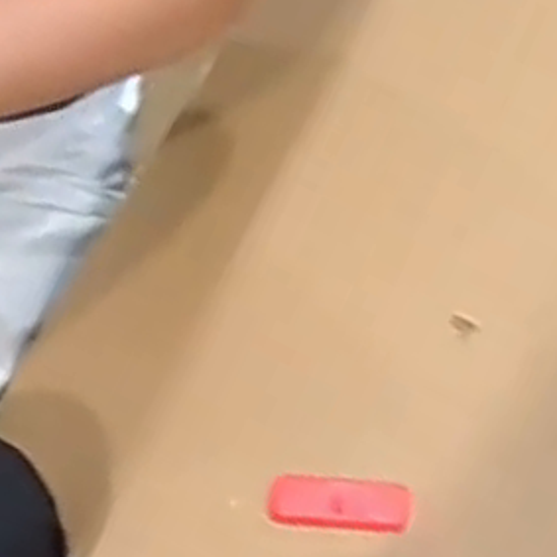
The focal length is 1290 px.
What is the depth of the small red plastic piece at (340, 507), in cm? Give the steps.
Opposite edges: (267, 497), (413, 509)
True size ≈ 6.4 cm
Size in pixels = √((413 − 267)² + (509 − 497)²) = 146 px
Distance from the camera = focal length × true size / size in pixels = 1290 × 6.4 / 146 = 56.5 cm
